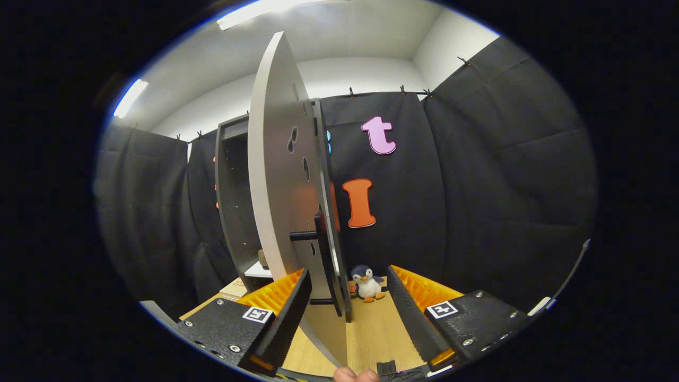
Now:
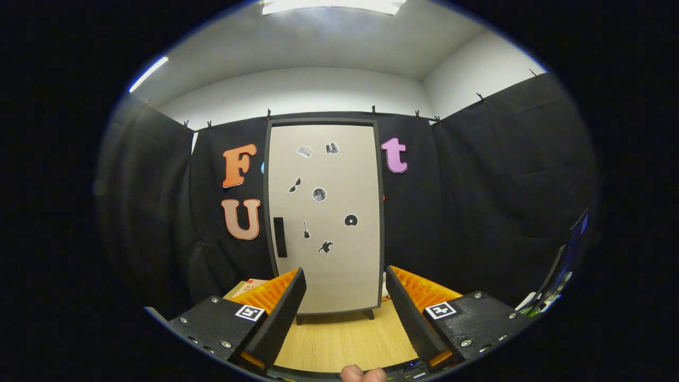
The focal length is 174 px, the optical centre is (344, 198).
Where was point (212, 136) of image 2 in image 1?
[204, 144]
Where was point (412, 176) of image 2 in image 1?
[403, 157]
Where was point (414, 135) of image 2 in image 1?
[400, 111]
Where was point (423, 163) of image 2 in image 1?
[414, 140]
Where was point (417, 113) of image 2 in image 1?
[402, 88]
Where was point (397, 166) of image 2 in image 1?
[383, 147]
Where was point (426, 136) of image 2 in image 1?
[416, 110]
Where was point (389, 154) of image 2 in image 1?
[372, 134]
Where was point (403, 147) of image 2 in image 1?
[388, 126]
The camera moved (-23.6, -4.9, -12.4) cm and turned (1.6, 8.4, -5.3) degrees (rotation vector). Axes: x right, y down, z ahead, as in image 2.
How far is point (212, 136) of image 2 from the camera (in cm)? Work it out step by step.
In image 1: (204, 144)
Lens distortion: too large to triangulate
Depth ≈ 96.0 cm
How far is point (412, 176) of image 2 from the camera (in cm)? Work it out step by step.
In image 1: (403, 157)
Lens distortion: too large to triangulate
Depth ≈ 107.6 cm
